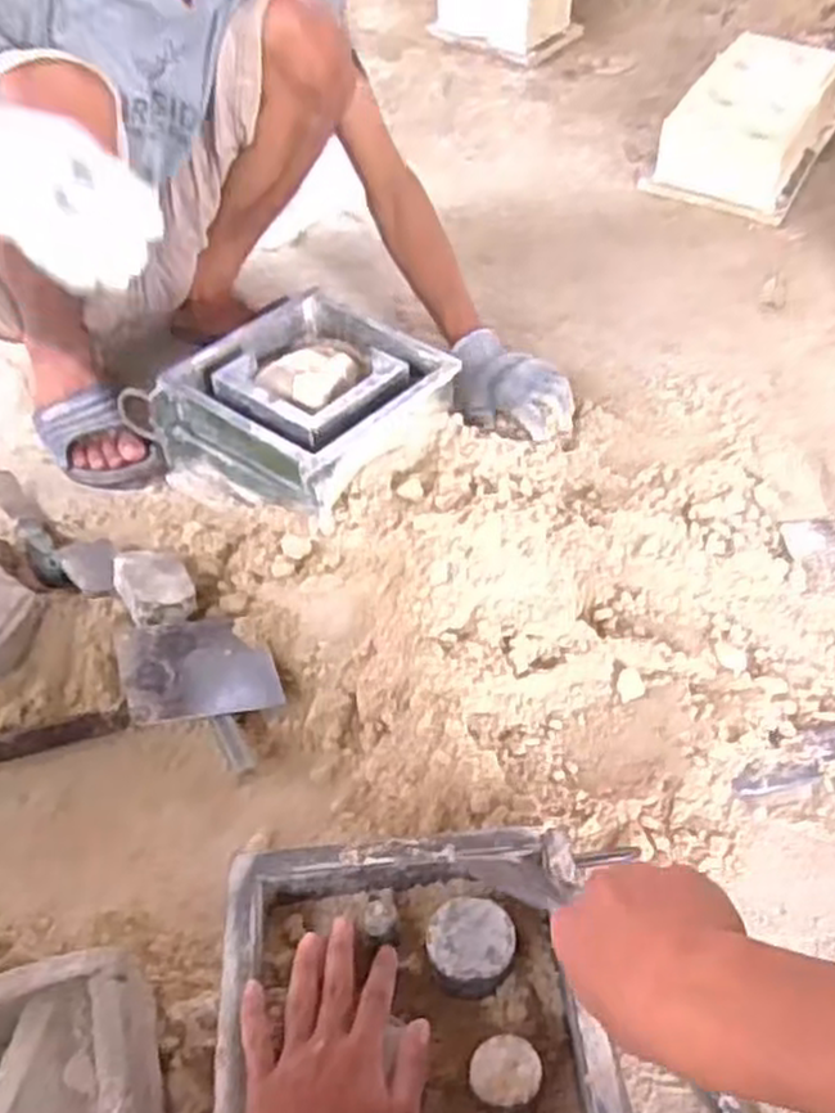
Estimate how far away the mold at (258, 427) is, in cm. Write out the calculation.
Edges: (171, 484), (422, 341)
Physical size ~ 32.0 cm
Size in the image = sqrt((422 - 171)**2 + (484 - 341)**2) = 289 px
Focal length ~ 950 px
Distance = focal length * physical size / size in the image = 950 * 32.0 / 289 = 105.2 cm
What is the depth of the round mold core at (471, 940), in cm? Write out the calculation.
Edges: (470, 896), (470, 998)
Physical size ~ 7.1 cm
Size in the image = 998 - 896 = 102 px
Distance = focal length * physical size / size in the image = 950 * 7.1 / 102 = 66.1 cm
